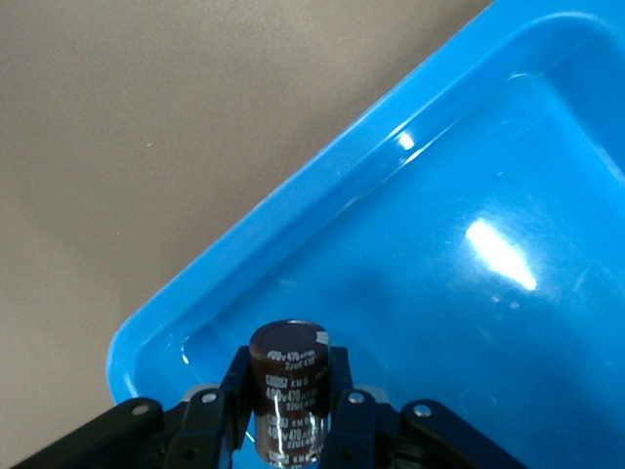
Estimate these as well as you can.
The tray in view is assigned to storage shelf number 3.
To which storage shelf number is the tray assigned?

Shelf number 3

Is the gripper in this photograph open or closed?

Closed around an object

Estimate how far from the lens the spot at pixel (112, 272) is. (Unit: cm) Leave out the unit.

19.9

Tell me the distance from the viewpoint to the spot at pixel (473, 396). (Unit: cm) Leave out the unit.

17.9

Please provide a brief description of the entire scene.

A shiny blue tray with rounded corners lies on a plain beige-brown surface, with bright light reflected in it. At the bottom of the view, the black fingers of a gripper hold a dark brown cylindrical capacitor with pale printed markings over the tray.

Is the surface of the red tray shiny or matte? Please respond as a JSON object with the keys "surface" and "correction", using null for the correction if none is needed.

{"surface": "shiny", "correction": "The tray is blue, not red."}

